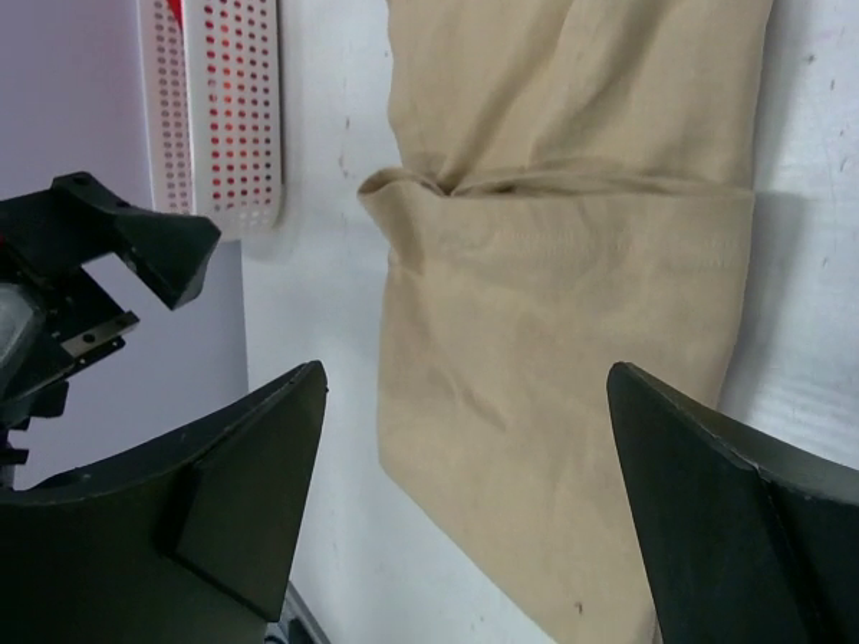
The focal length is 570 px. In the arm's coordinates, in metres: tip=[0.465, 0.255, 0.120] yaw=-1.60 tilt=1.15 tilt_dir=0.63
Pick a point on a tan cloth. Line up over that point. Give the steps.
Tan cloth: pixel (563, 216)
Going straight down, the gripper lands at: (690, 344)
Error right in the image ≈ -0.059 m
Error up in the image ≈ 0.050 m
Image right, in the arm's axes = (cos(yaw), sin(yaw)) = (cos(-1.60), sin(-1.60)) = (-0.029, -1.000)
Image up, in the arm's axes = (-sin(yaw), cos(yaw)) = (1.000, -0.029)
Move = error right × image right + error up × image up = -0.059 × (-0.029, -1.000) + 0.050 × (1.000, -0.029) = (0.052, 0.058) m
Target = tip + move = (0.465, 0.255) + (0.052, 0.058) = (0.517, 0.313) m
Length of the move = √(0.052² + 0.058²) = 0.078 m
Lined up before the move (within 0.02 m)? 0.078 ≥ 0.02, so no
